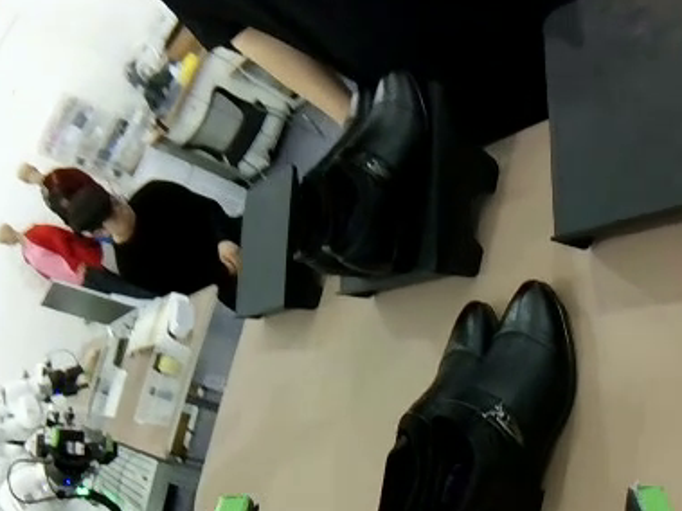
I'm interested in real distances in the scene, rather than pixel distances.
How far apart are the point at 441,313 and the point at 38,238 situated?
5.246m

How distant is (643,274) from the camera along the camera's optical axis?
21.20 inches

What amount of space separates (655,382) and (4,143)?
608.7 centimetres

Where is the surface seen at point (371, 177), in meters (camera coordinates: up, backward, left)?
(0.090, -0.737, -0.034)

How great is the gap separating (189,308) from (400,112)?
1.727 meters

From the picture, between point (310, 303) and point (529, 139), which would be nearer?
point (529, 139)

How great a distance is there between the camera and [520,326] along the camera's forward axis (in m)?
0.585

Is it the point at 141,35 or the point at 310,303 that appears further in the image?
the point at 141,35

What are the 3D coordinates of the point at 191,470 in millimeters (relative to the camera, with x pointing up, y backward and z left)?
(-726, -2117, 529)

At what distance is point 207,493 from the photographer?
3.857 ft

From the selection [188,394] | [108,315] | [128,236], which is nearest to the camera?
[188,394]

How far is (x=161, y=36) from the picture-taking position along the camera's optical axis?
564.1 cm

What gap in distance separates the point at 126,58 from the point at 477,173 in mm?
6169

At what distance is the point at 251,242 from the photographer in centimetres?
120.2

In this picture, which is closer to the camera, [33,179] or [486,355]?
[486,355]

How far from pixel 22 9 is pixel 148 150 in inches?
79.19

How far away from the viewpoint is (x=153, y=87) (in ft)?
16.803

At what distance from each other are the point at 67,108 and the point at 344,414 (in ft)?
19.598

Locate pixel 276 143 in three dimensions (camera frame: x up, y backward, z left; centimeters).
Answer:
(100.2, -570.9, 58.3)

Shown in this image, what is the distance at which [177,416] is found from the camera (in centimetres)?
208.2

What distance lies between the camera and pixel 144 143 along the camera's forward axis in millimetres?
5575

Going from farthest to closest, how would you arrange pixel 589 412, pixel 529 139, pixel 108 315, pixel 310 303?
pixel 108 315
pixel 310 303
pixel 529 139
pixel 589 412

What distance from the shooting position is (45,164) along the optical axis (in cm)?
565.4
